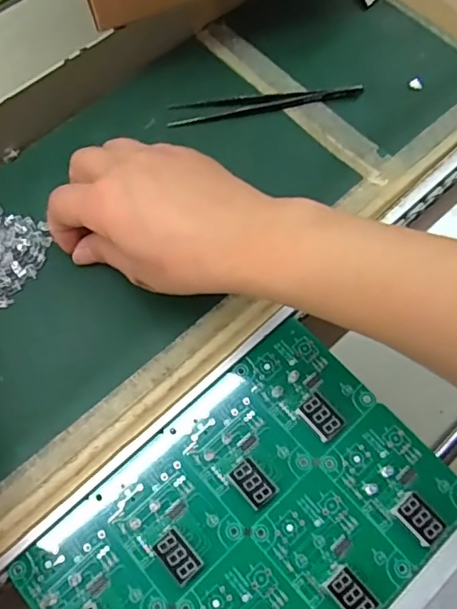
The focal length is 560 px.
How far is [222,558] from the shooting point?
28.6 centimetres

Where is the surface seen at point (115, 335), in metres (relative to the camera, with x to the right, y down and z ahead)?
(-0.066, 0.018, 0.323)

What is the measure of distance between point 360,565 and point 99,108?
32.8 centimetres

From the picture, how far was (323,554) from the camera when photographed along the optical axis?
0.29m

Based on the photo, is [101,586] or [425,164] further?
[425,164]

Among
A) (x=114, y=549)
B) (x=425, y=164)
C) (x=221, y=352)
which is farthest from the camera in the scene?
(x=425, y=164)

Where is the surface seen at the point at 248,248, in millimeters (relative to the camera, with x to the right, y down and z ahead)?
(9, -26, 255)

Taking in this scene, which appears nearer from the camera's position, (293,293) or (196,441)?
(293,293)

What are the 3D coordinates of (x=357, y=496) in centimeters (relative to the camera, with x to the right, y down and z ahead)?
(6.8, 10.2, 30.1)

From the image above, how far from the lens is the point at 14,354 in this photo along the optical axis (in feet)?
1.02

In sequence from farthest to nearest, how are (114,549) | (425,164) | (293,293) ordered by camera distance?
(425,164)
(114,549)
(293,293)

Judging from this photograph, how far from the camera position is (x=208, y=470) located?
0.30m

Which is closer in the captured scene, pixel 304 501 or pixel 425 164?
pixel 304 501

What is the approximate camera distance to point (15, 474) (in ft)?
0.93

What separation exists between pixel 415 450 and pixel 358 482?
0.122 feet

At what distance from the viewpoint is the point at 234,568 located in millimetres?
285

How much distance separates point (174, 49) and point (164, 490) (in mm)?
310

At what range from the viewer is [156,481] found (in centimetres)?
29.9

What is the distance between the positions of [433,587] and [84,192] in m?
0.26

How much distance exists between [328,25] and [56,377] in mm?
339

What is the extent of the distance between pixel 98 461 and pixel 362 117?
0.28m

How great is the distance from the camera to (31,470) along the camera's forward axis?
0.931 feet

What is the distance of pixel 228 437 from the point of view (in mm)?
309
